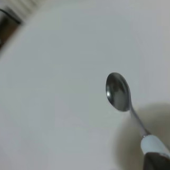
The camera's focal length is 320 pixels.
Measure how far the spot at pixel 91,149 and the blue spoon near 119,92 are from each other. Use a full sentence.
A straight line from the spot at pixel 91,149 to the blue spoon near 119,92 would be 23.9 centimeters long.

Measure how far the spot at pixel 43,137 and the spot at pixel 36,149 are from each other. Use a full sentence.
A straight line from the spot at pixel 43,137 to the spot at pixel 36,149 would be 2.2 centimeters long.

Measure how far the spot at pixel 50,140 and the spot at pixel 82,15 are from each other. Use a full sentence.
A straight line from the spot at pixel 50,140 to the spot at pixel 82,15 would be 27.4 centimeters long.

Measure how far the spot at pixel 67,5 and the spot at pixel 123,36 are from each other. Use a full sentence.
A straight line from the spot at pixel 67,5 to the spot at pixel 123,36 would be 22.9 centimeters long.

